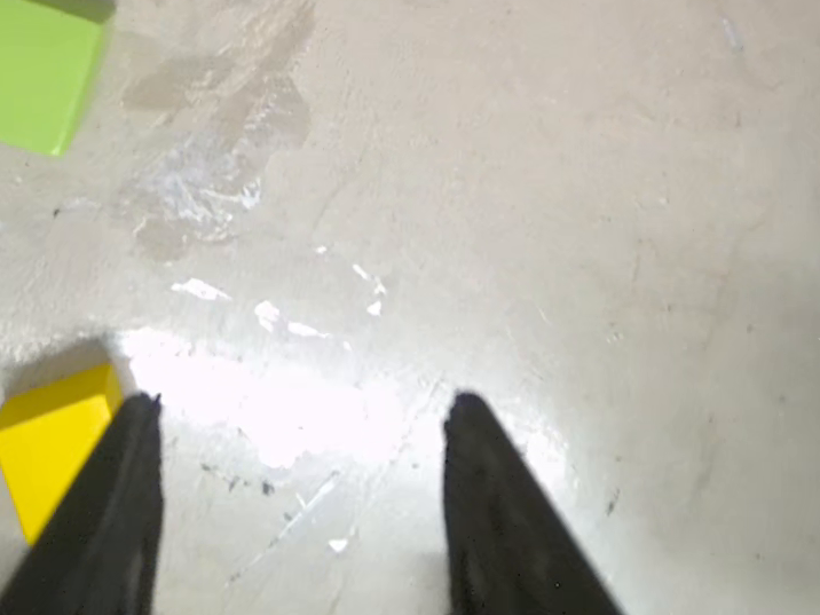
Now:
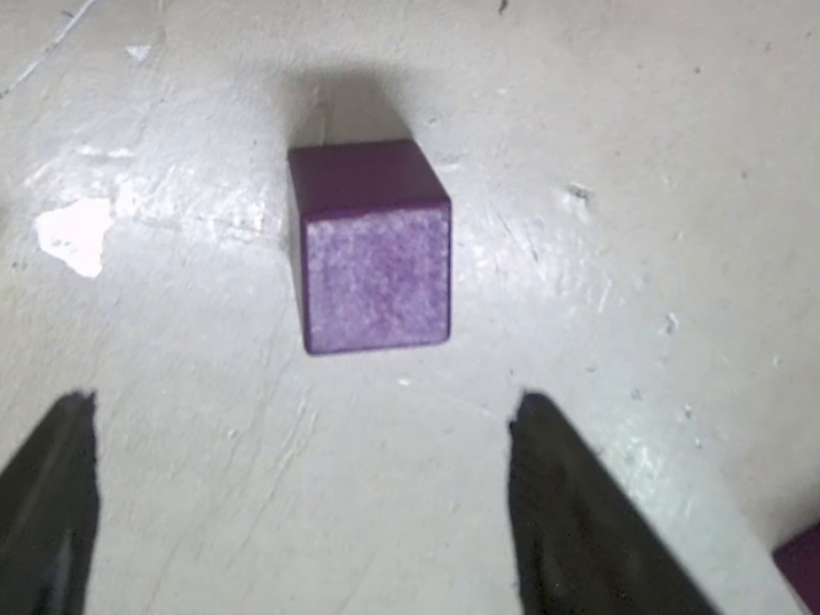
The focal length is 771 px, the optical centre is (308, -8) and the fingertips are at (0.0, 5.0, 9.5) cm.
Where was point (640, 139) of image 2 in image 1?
[714, 609]
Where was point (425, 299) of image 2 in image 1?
out of view
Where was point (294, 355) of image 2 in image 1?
out of view
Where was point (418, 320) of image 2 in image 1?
out of view
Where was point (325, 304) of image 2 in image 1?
out of view
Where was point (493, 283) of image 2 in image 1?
out of view
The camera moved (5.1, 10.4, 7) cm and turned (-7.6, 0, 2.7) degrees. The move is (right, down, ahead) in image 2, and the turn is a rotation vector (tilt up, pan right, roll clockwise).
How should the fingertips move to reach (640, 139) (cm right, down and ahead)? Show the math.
In image 1: (714, 609)
Lens distortion: small, but non-square pixels can throw off triangulation
Estimated depth ≈ 18.2 cm
Right of the camera ≈ 7.9 cm
Down from the camera ≈ 3.3 cm
Offset = (right, down, depth) - fingertips = (7.9, 3.3, 18.2) - (0.0, 5.0, 9.5) = (7.9, -1.7, 8.7) cm
Would the fingertips close on that exact spot? no
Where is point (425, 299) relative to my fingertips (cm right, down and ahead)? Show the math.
In image 1: out of view, so can't triangulate
Estimated depth ≈ 15.0 cm
Right of the camera ≈ 2.3 cm
Down from the camera ≈ 5.6 cm
Offset = (right, down, depth) - fingertips = (2.3, 5.6, 15.0) - (0.0, 5.0, 9.5) = (2.3, 0.6, 5.5) cm
Would the fingertips close on that exact spot? no
